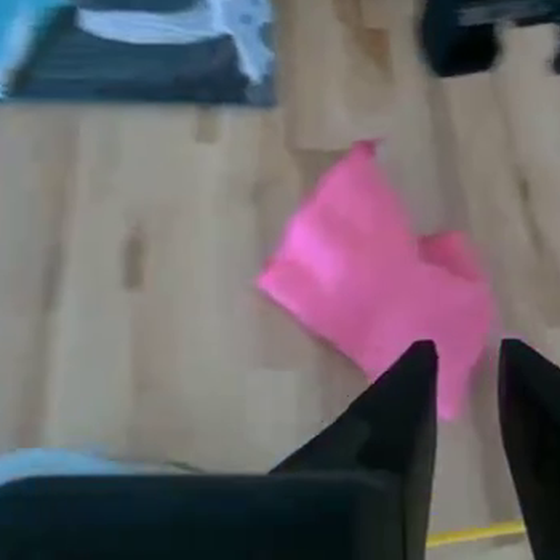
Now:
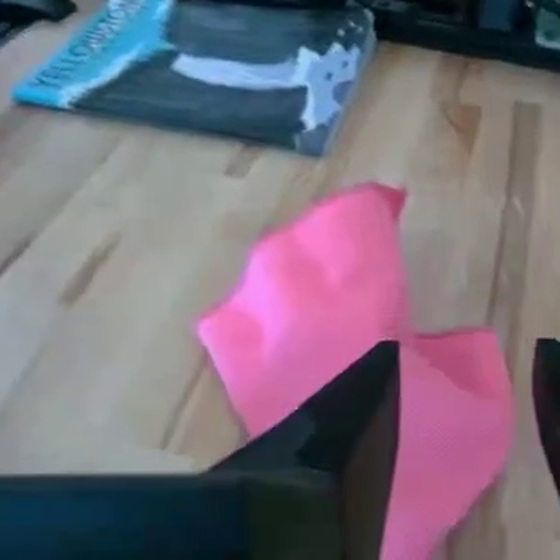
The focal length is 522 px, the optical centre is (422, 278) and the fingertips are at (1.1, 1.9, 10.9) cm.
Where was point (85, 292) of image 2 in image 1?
[144, 275]
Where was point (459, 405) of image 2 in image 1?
[459, 289]
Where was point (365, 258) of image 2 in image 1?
[380, 207]
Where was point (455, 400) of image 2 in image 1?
[456, 286]
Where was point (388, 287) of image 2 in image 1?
[401, 222]
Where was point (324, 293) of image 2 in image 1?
[360, 238]
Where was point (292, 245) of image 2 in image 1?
[323, 210]
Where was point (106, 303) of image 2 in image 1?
[167, 279]
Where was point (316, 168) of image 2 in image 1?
[274, 118]
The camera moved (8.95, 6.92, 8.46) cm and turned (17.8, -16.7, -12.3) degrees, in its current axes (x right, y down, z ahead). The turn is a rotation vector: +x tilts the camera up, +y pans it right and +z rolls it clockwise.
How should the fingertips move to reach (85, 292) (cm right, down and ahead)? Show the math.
In image 1: (144, 275)
Lens distortion: small
Without the rotation = (144, 275) rotated by (-17.8, 16.7, 12.3) degrees = (302, 393)
Parallax in x = 302 − 85 = 217 px
Pixels from centre = 302 − 422 = -120 px
Depth = (focal length × move right − pixels from centre × move ahead) ÷ parallax = (522 × 8.95 − (-120) × 8.46) ÷ 217 = (4671.9 − (-1015.2)) ÷ 217 = 5687.1 ÷ 217 = 26.2 cm
Right of the camera ≈ -17.1 cm
Down from the camera ≈ 0.7 cm
Offset = (right, down, depth) − fingertips = (-17.1, 0.7, 26.2) − (1.1, 1.9, 10.9) = (-18.2, -1.2, 15.3) cm
Between the fingers? no
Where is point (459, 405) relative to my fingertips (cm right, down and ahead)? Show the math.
In image 1: (459, 289)
Lens distortion: small
Without the rotation = (459, 289) rotated by (-17.8, 16.7, 12.3) degrees = (605, 491)
Parallax in x = 605 − 459 = 146 px
Pixels from centre = 605 − 422 = 183 px
Depth = (focal length × move right − pixels from centre × move ahead) ÷ parallax = (522 × 8.95 − 183 × 8.46) ÷ 146 = (4671.9 − 1548.18) ÷ 146 = 3123.72 ÷ 146 = 21.4 cm
Right of the camera = (x − centre x) × depth ÷ focal length = (459 − 422) × 21.4 ÷ 522 = 1.5 cm
Down from the camera = (y − centre y) × depth ÷ focal length = (405 − 278) × 21.4 ÷ 522 = 5.2 cm
Offset = (right, down, depth) − fingertips = (1.5, 5.2, 21.4) − (1.1, 1.9, 10.9) = (0.4, 3.3, 10.5) cm
Between the fingers? no
